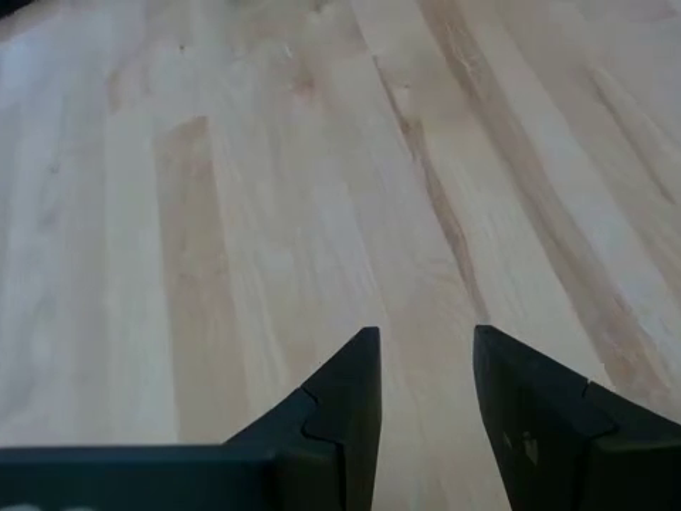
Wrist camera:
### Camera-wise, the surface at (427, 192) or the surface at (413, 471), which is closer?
The surface at (413, 471) is closer to the camera.

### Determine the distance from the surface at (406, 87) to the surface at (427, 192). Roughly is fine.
approx 88 millimetres

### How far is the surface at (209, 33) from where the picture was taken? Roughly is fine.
Its depth is about 419 millimetres.

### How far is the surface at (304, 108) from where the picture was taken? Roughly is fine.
That's 346 millimetres.

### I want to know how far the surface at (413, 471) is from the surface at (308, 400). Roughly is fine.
My estimate is 182 millimetres.

